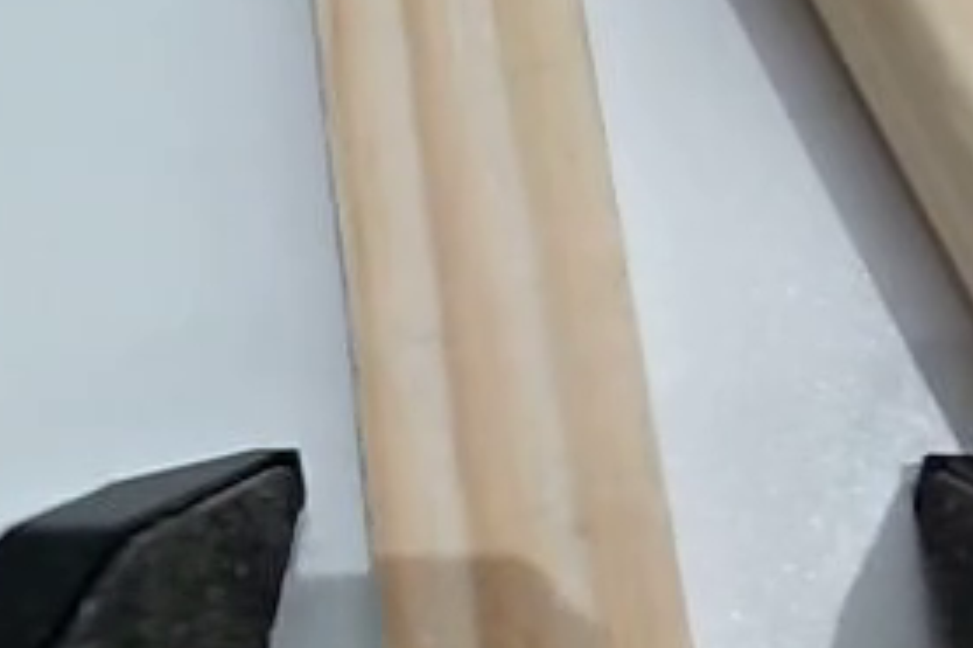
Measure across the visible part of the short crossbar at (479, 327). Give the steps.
Real size ≈ 2.6 cm
Endpoints: (353, 347), (633, 304)
Size in the image = √((633 - 353)² + (347 - 304)²) = 283 px
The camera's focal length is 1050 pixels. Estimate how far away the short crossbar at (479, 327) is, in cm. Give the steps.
Distance from the camera = focal length × real size / size in the image = 1050 × 2.6 / 283 = 9.6 cm
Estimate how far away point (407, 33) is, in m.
0.102
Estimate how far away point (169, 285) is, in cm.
11.2
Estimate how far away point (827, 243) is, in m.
0.108
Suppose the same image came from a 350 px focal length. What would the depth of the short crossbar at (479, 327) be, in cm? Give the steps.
Distance from the camera = focal length × real size / size in the image = 350 × 2.6 / 283 = 3.2 cm
